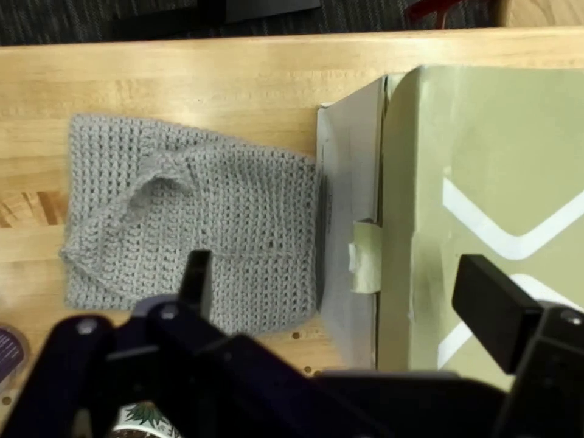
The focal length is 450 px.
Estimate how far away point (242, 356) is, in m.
0.09
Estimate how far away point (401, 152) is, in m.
0.17
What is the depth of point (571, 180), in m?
0.19
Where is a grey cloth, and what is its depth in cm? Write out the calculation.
Location: (205, 207)
Edge pixels: (68, 207), (315, 244)
Span in pixels = √((315 − 68)² + (244 − 207)²) = 250 px
Physical span ≈ 18.1 cm
Depth = focal length × physical span ÷ span in pixels = 450 × 18.1 ÷ 250 = 32.6 cm
